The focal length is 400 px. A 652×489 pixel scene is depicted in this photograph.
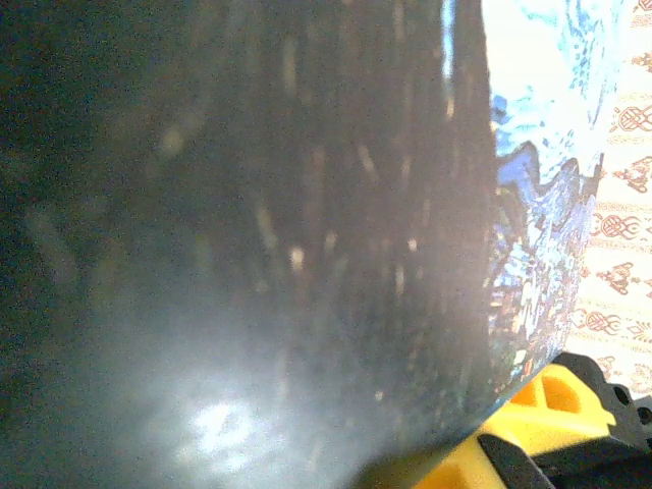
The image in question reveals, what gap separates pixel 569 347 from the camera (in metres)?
0.593

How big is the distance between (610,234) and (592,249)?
2.9cm

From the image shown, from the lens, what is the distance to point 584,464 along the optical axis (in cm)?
12.4

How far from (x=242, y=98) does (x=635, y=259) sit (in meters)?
0.646

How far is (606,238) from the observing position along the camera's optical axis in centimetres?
54.2

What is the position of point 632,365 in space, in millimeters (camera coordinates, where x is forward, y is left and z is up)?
(548, -423, -168)

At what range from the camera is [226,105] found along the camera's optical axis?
0.111 feet

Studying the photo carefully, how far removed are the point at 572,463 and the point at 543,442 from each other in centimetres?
2.1

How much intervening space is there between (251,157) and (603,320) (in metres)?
0.668

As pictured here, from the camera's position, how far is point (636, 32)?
488 millimetres

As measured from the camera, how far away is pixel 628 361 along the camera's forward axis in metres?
0.550

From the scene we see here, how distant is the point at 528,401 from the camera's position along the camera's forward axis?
0.111 metres

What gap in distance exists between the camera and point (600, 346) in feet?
1.862

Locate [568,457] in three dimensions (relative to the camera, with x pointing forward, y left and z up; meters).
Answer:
(0.122, -0.074, -0.066)

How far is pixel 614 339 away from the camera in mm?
556

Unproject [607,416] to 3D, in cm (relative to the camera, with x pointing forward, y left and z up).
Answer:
(11.5, -8.2, -5.0)

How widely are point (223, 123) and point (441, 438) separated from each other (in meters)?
0.054
